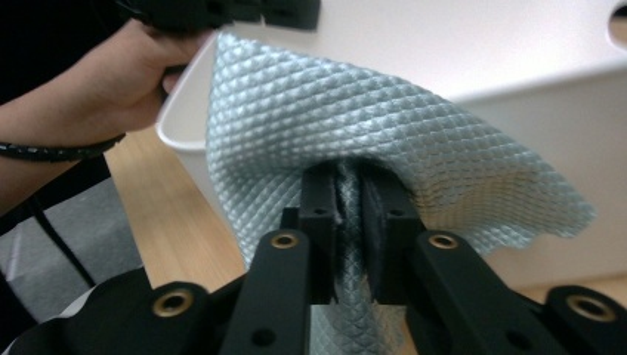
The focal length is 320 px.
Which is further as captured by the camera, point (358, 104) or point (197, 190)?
point (197, 190)

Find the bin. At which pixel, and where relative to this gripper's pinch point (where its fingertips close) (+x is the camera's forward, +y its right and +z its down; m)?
(518, 89), offset (-0.006, 0.060, -0.038)

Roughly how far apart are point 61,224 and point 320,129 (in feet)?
5.675

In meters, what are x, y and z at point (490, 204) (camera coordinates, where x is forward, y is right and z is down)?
(0.111, 0.062, 0.009)

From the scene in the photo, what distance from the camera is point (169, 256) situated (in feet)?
0.937

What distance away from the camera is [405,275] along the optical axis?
0.255ft

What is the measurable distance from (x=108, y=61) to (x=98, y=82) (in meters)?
0.018

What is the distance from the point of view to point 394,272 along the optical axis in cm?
7.9

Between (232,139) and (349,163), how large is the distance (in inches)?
1.37

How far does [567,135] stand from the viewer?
10.8 cm

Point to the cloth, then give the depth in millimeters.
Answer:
(354, 117), 86 millimeters

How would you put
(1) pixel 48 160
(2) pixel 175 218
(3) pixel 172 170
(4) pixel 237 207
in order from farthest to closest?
(3) pixel 172 170 → (2) pixel 175 218 → (1) pixel 48 160 → (4) pixel 237 207

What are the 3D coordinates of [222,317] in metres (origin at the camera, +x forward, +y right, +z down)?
(0.066, -0.019, 0.029)

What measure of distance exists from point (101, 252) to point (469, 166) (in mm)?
1439

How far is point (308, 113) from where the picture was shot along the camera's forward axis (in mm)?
85

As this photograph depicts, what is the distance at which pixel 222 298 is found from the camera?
0.068 metres

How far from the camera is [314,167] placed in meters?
0.098

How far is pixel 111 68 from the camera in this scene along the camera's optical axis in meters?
0.237

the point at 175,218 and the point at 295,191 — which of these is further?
the point at 175,218
